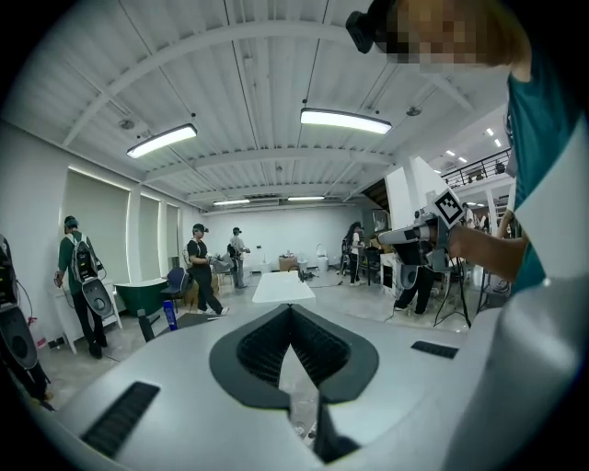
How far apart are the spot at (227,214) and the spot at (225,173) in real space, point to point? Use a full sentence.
The spot at (227,214) and the spot at (225,173) are 2.30 metres apart.

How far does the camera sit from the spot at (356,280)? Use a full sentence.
The spot at (356,280) is at a depth of 3.59 metres.

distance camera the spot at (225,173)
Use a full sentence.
The spot at (225,173) has a depth from the camera of 3.07 metres.

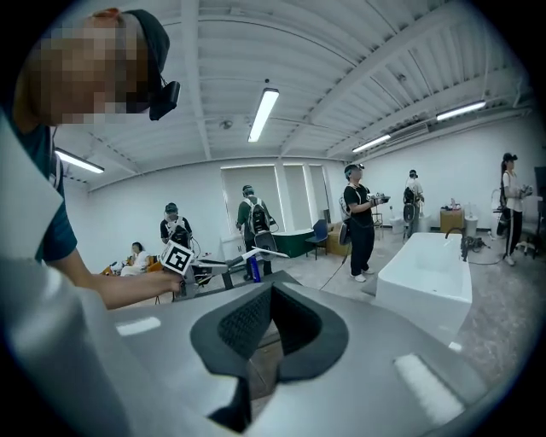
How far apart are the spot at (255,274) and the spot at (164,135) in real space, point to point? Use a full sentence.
The spot at (255,274) and the spot at (164,135) are 2.82 metres apart.

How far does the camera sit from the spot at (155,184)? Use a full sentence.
The spot at (155,184) is at a depth of 2.60 metres.

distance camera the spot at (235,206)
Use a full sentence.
The spot at (235,206) has a depth from the camera of 3.36 metres.

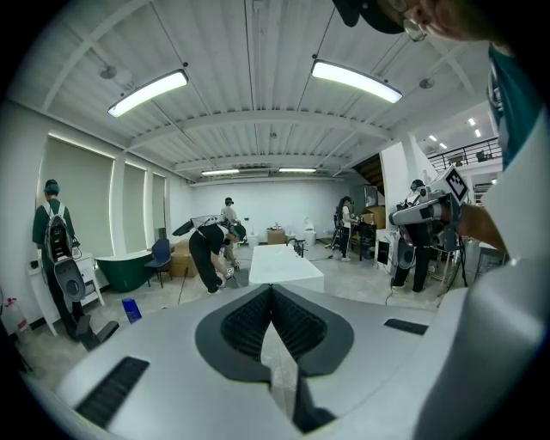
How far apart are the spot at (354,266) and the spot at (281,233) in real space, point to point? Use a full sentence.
The spot at (354,266) and the spot at (281,233) are 2.65 metres apart.

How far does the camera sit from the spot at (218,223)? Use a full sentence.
The spot at (218,223) is at a depth of 1.78 metres.

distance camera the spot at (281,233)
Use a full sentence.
The spot at (281,233) has a depth from the camera of 4.64 metres.

